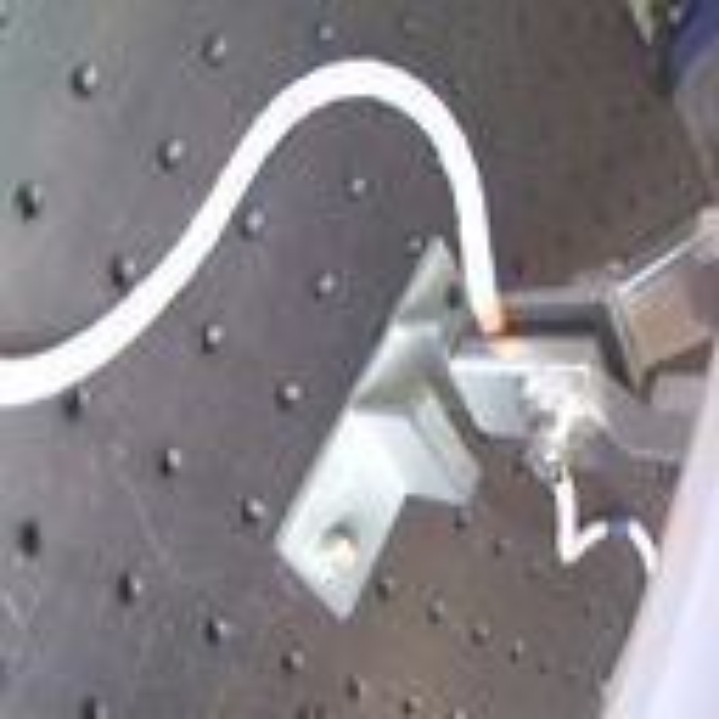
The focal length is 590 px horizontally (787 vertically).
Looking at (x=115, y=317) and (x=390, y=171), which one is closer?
(x=115, y=317)

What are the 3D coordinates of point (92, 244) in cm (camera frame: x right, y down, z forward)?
(-5.9, -1.9, 12.3)

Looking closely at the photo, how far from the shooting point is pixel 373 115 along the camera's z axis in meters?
0.172

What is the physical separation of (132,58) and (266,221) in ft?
0.153

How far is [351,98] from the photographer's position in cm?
16.7

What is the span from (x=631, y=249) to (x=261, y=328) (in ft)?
0.680

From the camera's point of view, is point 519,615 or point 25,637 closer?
point 25,637

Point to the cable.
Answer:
[266,143]

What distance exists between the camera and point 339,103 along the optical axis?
0.541 feet

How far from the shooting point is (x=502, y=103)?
0.210 m

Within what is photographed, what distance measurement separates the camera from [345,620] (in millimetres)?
165

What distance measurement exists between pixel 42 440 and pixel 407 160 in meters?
0.122

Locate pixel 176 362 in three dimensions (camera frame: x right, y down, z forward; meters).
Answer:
(-0.042, 0.001, 0.135)

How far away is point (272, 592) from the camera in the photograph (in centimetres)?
15.0

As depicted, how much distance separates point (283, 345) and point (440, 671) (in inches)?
4.01

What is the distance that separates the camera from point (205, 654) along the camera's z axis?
0.453 ft

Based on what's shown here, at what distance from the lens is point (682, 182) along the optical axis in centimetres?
32.1

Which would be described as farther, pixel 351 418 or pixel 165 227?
pixel 351 418
